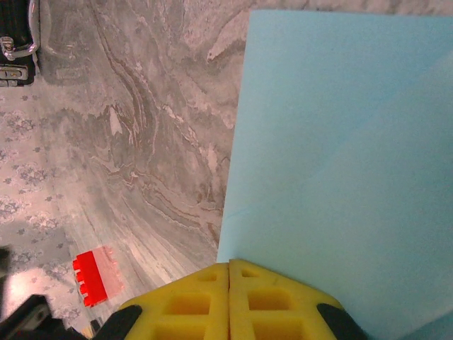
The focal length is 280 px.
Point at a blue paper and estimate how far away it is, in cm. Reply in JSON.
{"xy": [338, 202], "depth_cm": 6.0}
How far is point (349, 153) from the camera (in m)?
0.056
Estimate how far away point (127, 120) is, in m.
0.156
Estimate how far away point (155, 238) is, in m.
0.160
